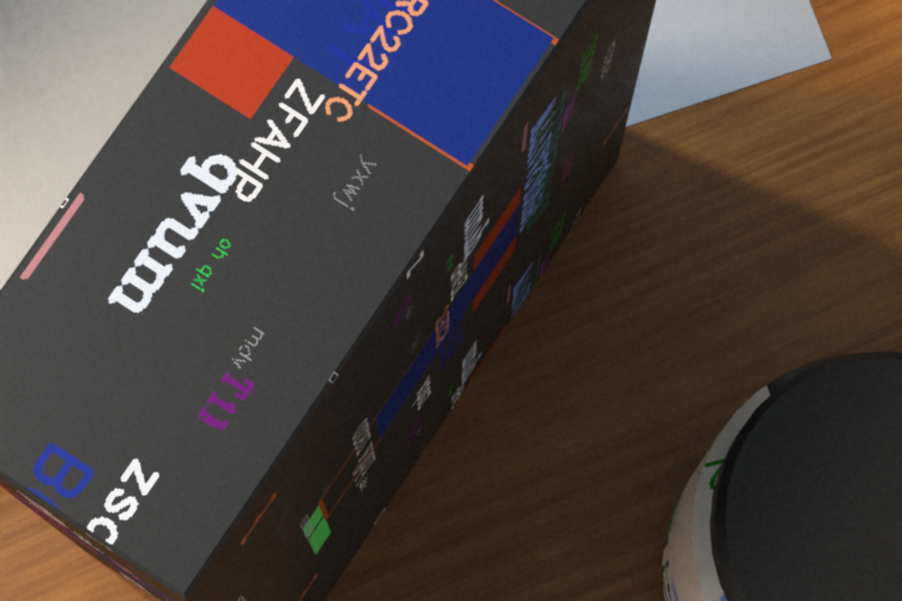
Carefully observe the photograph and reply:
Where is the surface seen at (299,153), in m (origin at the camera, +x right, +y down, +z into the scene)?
(-0.027, -0.026, 0.431)

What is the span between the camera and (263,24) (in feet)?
1.43

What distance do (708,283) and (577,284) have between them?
0.114 ft

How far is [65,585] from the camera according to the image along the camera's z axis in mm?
624

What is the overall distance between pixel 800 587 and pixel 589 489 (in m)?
0.12

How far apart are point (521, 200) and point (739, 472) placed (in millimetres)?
76

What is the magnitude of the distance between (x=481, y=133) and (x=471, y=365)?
7.36 inches

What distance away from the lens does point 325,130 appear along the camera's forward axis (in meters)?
0.43

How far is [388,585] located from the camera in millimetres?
623

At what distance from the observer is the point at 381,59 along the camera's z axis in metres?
0.43

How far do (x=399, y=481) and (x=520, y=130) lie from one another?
187 mm

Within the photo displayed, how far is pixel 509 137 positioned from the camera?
445mm

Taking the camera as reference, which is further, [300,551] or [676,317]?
[676,317]

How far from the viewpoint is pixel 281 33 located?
43.6cm

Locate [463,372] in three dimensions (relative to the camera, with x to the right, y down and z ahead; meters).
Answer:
(0.003, 0.018, 0.606)

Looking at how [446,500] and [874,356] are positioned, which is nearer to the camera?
[874,356]

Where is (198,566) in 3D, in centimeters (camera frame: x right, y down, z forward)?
(-4.3, 4.6, 41.5)

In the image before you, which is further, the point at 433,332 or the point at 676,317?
the point at 676,317

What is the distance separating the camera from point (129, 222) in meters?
0.43

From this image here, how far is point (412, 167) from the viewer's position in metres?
0.43

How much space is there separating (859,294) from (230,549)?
26.2cm
